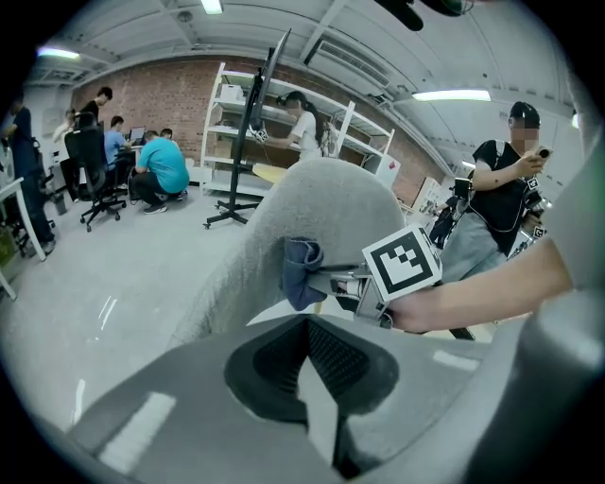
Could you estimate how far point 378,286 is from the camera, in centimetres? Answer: Close to 14.0 cm.
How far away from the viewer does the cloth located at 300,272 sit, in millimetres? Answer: About 226 mm from the camera.
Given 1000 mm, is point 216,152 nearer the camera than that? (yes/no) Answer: no
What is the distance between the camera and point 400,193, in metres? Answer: Its depth is about 3.295 m.
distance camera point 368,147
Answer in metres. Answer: Depth: 2.004 m.
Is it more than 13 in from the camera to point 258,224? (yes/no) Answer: no
